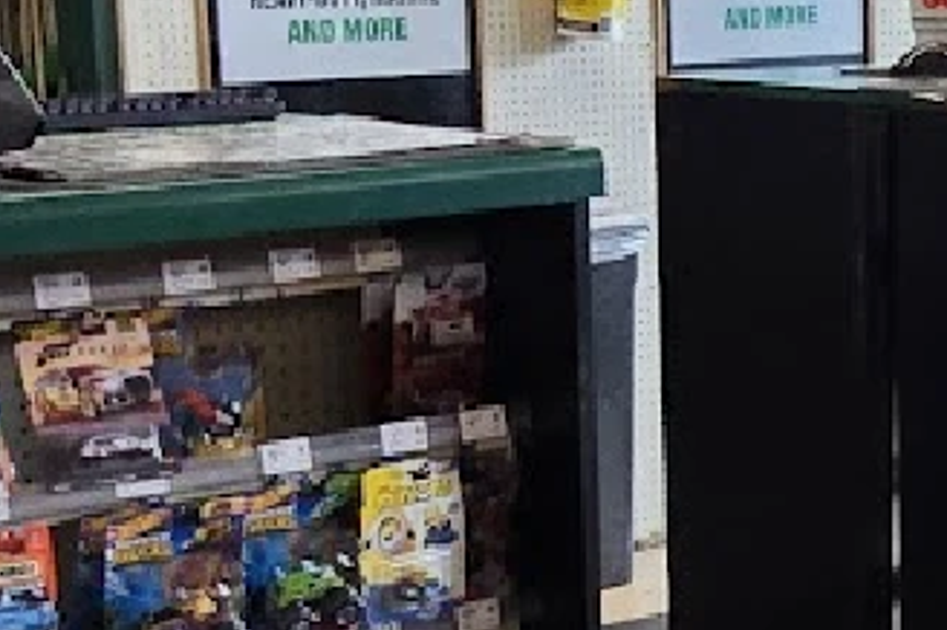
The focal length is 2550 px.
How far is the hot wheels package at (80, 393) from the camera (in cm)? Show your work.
Opposite edges: (87, 314), (87, 468)
Actual size ~ 16.8 cm
Apparent size = 468 - 314 = 154 px
Depth = focal length * actual size / apparent size = 2550 * 16.8 / 154 = 278.2 cm
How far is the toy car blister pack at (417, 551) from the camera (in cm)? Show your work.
Opposite edges: (410, 458), (413, 623)
Actual size ~ 19.8 cm
Apparent size = sqrt((413 - 410)**2 + (623 - 458)**2) = 165 px
Depth = focal length * actual size / apparent size = 2550 * 19.8 / 165 = 306.0 cm
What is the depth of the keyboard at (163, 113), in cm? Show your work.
Opposite edges: (44, 116), (284, 101)
Actual size ~ 29.9 cm
Apparent size = sqrt((284 - 44)**2 + (116 - 101)**2) = 240 px
Depth = focal length * actual size / apparent size = 2550 * 29.9 / 240 = 317.7 cm
